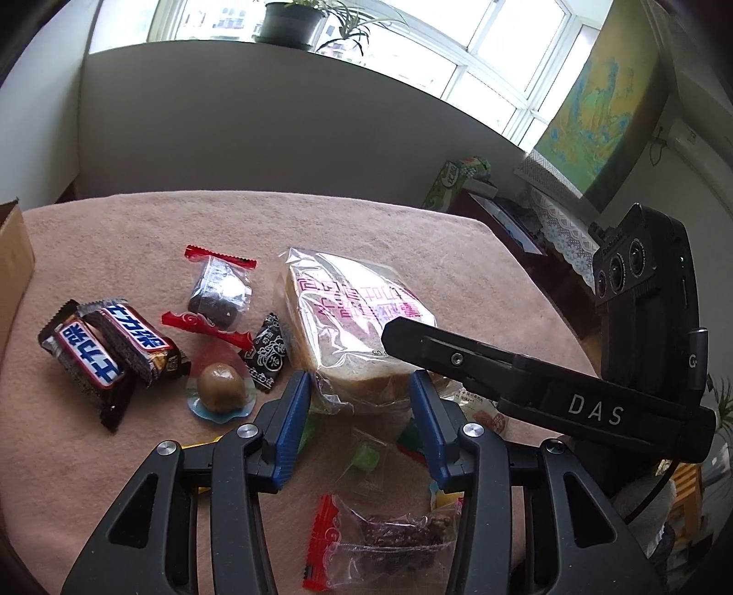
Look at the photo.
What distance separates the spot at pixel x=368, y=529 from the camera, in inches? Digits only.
3.8
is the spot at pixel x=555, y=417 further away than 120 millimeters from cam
No
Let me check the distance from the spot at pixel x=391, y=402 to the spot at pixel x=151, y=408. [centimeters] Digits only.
12.9
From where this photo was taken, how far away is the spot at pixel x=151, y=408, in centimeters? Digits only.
11.2
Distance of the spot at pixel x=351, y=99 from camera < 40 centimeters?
No
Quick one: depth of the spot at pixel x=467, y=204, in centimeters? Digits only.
80.7
